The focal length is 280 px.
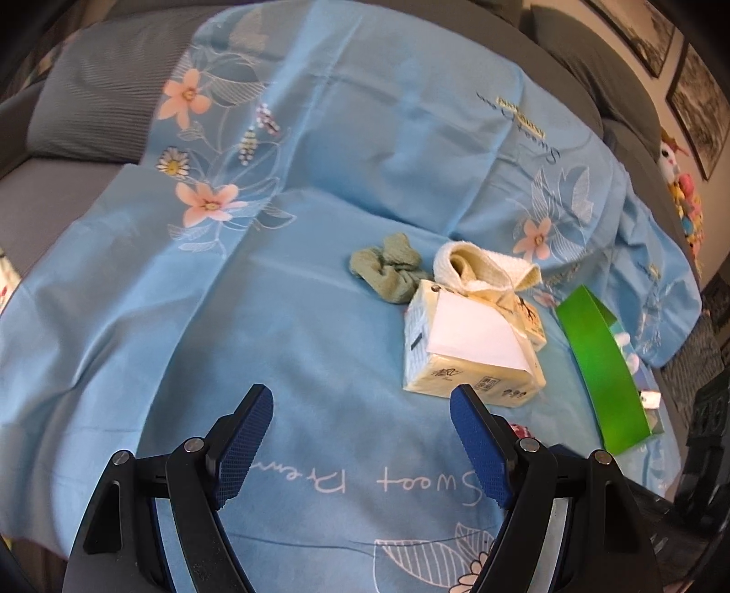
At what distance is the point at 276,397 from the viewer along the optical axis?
17.5 centimetres

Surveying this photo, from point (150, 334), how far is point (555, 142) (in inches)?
22.54

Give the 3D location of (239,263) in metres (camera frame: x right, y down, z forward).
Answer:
(-0.119, -0.032, 0.248)

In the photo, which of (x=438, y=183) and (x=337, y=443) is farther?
(x=438, y=183)

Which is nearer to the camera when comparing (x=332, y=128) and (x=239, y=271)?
(x=239, y=271)

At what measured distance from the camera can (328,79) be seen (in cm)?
29.9

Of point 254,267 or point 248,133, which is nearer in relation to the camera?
point 254,267

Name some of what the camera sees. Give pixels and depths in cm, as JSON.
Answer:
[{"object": "cream towel", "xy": [475, 269], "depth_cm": 25.7}, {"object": "green scrunched cloth", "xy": [389, 269], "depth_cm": 27.7}, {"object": "green box", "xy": [603, 365], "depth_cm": 28.2}, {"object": "tissue pack", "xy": [461, 371], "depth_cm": 18.9}]

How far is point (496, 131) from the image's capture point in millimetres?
325

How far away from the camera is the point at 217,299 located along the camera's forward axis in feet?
0.688

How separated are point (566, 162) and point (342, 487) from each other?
20.80 inches

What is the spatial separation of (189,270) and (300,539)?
23.6 cm

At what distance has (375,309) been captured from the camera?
0.269 meters

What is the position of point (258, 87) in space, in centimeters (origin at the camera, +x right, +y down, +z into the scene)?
(-14.9, -30.0, 29.8)

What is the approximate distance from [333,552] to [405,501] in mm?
60

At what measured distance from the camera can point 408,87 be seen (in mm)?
304

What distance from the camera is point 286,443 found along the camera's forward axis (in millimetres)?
154

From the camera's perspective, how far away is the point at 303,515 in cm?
12.4
